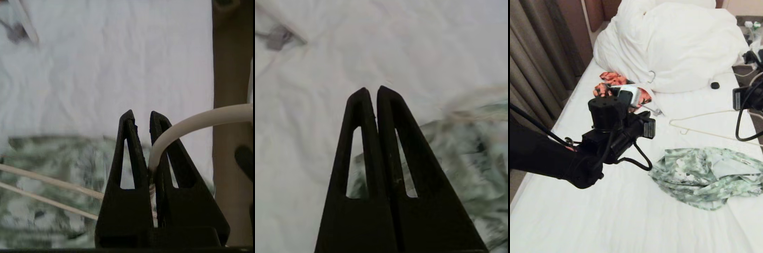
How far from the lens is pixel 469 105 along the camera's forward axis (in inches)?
24.23

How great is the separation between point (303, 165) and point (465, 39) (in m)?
0.418

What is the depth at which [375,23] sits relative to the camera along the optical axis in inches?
26.51

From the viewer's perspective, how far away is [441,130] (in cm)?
52.5

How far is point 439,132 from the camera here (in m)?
0.522

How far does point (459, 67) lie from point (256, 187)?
43.0 cm

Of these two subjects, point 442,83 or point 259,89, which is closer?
point 259,89

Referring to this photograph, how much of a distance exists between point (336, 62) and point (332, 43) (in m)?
0.045

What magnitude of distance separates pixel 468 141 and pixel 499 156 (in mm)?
51

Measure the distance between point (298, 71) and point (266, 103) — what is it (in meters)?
0.087

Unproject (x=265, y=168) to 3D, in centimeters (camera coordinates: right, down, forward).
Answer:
(-18.4, 6.6, 50.5)

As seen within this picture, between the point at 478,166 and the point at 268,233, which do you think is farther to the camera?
the point at 478,166

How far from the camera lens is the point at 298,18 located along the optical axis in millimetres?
647

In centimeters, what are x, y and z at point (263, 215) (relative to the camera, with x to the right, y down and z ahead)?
(-17.6, 13.1, 47.2)

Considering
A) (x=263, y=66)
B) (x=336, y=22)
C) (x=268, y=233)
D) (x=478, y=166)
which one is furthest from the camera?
(x=336, y=22)

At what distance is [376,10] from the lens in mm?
689

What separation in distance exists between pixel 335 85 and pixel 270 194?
0.222m

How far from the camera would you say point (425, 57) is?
65.1 cm

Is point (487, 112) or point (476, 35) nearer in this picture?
point (487, 112)

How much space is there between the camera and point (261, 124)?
53.6 centimetres

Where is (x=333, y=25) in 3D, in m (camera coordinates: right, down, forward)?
(-0.099, -0.206, 0.654)

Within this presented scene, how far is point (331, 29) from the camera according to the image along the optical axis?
648mm

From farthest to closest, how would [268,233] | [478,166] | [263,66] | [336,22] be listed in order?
1. [336,22]
2. [263,66]
3. [478,166]
4. [268,233]
